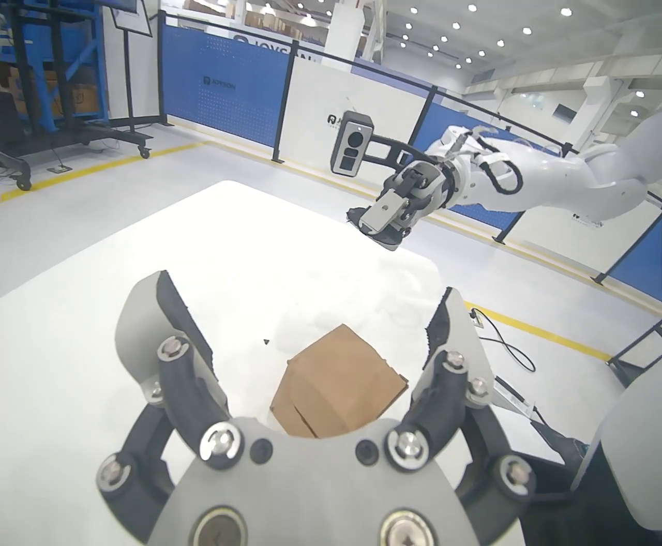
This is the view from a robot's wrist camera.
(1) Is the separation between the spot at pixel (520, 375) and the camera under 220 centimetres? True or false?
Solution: true
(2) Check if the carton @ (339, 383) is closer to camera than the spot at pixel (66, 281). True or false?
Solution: true
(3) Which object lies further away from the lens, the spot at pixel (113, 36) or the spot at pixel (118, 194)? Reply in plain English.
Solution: The spot at pixel (113, 36) is further away.
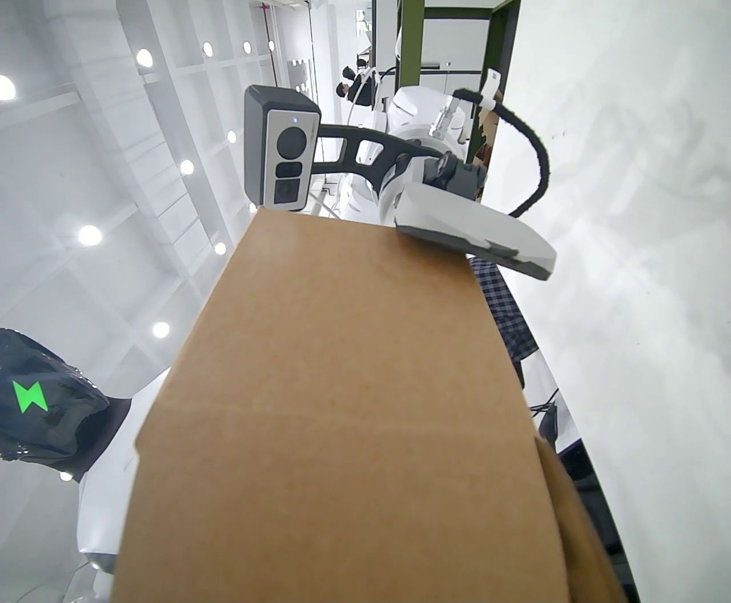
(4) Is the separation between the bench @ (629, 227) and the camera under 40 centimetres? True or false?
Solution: true
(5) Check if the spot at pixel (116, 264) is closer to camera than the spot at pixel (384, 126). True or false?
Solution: false
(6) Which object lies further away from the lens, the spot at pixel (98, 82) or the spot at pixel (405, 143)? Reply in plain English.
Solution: The spot at pixel (98, 82) is further away.
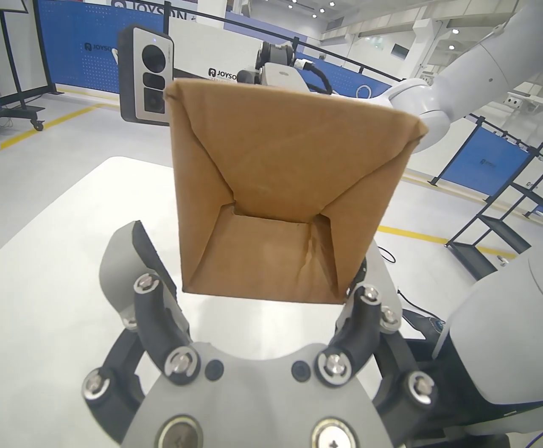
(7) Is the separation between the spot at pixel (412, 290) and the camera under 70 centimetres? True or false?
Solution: false
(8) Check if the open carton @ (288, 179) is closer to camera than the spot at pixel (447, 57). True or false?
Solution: true
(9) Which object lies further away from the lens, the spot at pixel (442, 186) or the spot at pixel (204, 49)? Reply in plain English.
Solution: The spot at pixel (442, 186) is further away.
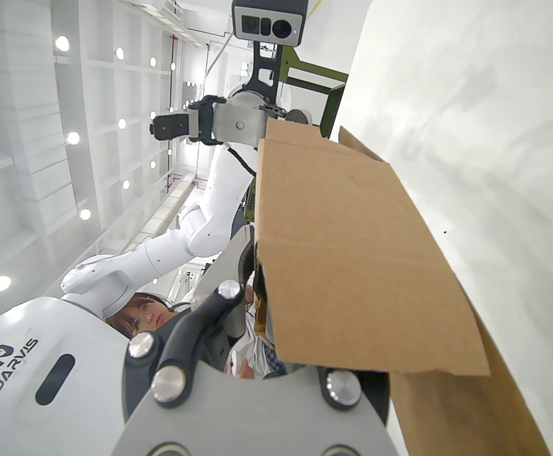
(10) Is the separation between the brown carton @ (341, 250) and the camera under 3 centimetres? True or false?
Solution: false
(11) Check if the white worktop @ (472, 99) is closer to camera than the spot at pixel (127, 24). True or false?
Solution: true
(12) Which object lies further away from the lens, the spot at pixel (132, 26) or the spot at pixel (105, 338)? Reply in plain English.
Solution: The spot at pixel (132, 26) is further away.
